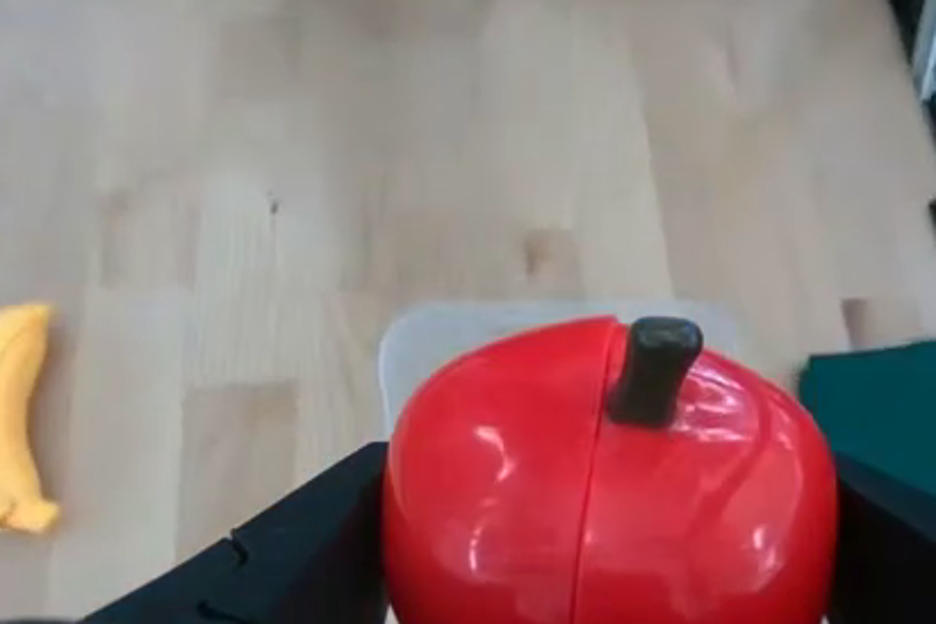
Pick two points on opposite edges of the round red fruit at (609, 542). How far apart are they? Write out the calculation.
Actual size ≈ 5.2 cm
Edges: (388, 471), (823, 612)
Size in pixels = √((823 − 388)² + (612 − 471)²) = 457 px
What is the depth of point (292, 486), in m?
0.319
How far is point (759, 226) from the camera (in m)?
0.407
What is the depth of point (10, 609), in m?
0.285
